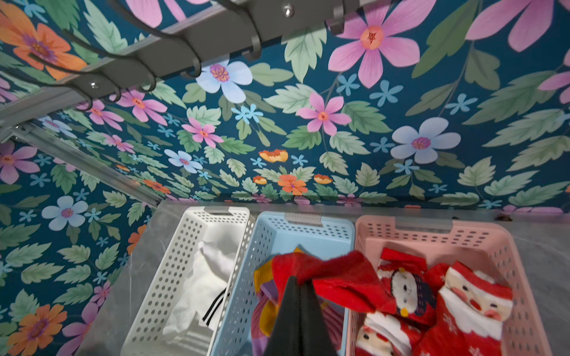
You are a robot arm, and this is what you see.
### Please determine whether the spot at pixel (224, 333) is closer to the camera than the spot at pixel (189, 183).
Yes.

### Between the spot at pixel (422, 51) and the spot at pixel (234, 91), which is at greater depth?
The spot at pixel (234, 91).

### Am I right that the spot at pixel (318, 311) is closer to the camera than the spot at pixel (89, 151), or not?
Yes.

